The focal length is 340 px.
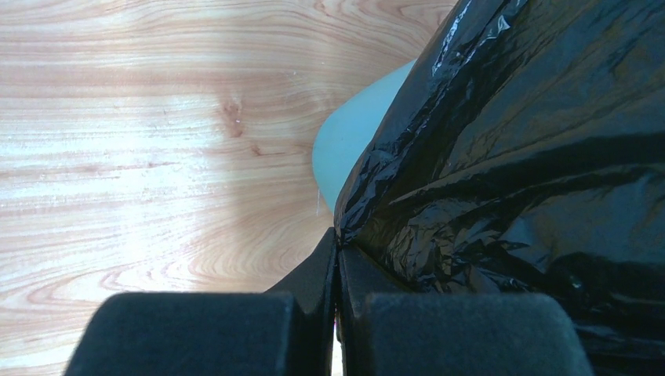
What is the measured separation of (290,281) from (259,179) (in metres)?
0.193

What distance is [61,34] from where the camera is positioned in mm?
217

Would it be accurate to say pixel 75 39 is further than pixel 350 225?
Yes

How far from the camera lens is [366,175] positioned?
10.7 cm

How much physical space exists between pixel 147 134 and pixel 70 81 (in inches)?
2.19

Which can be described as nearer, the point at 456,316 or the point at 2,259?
the point at 456,316

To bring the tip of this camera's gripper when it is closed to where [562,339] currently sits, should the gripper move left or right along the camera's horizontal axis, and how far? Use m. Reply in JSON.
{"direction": "right", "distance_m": 0.022}

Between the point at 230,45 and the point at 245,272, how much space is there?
177 mm

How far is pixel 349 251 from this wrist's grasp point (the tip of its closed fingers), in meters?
0.038

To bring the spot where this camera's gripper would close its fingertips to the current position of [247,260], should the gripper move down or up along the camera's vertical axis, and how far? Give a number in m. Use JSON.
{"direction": "down", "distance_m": 0.038}

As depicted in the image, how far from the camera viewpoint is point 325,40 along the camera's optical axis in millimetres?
275

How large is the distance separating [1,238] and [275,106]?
0.202 m

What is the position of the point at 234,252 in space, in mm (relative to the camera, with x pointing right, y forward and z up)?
(-83, 271, -49)

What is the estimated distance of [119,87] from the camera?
0.231 metres

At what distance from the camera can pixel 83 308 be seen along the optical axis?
0.785 feet

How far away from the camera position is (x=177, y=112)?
0.245m

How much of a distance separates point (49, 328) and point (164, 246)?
9.2 cm

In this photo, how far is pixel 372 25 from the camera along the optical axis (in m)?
0.287

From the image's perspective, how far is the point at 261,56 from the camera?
0.260m

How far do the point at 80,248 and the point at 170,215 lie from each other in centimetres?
6.2

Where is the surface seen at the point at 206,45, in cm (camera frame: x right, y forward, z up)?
(-9.7, 24.6, 10.7)

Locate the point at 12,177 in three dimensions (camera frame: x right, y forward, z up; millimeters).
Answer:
(-211, 217, 9)

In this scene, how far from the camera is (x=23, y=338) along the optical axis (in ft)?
0.753

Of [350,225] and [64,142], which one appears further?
[64,142]

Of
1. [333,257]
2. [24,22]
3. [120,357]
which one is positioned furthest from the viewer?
[24,22]

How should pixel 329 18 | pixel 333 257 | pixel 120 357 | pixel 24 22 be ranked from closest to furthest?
pixel 120 357
pixel 333 257
pixel 24 22
pixel 329 18

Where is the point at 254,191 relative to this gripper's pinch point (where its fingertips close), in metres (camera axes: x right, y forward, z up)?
(-0.066, 0.121, 0.019)
